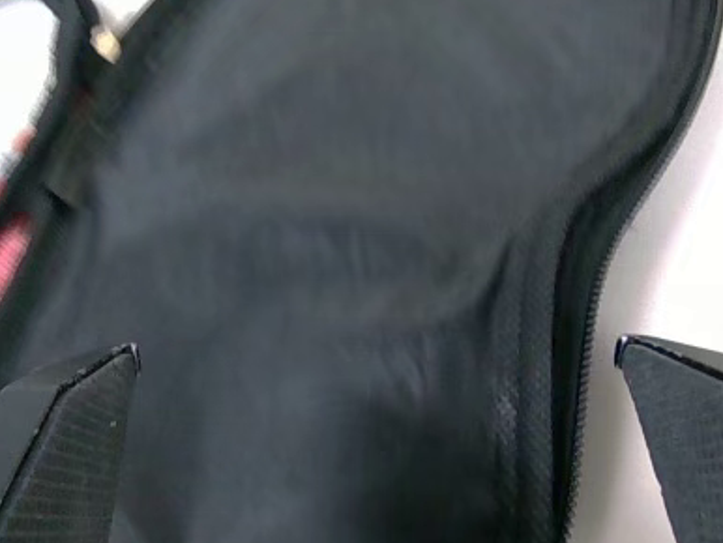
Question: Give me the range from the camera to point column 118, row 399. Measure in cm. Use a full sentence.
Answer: Relative to the camera, point column 118, row 399 sits at a depth of 9.4 centimetres.

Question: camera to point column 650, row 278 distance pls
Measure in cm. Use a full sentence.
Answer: As far as I can tell, point column 650, row 278 is 15.3 centimetres from the camera.

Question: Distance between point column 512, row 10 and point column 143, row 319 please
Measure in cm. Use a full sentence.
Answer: The distance separating point column 512, row 10 and point column 143, row 319 is roughly 12.2 centimetres.

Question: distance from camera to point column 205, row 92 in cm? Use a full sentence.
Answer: The distance from the camera to point column 205, row 92 comes out to 21.1 centimetres.

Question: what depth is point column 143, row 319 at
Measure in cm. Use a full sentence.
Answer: The distance from the camera to point column 143, row 319 comes out to 16.9 centimetres.

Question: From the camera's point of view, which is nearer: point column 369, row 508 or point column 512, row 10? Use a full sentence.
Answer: Of point column 369, row 508 and point column 512, row 10, nearest the camera position is point column 369, row 508.

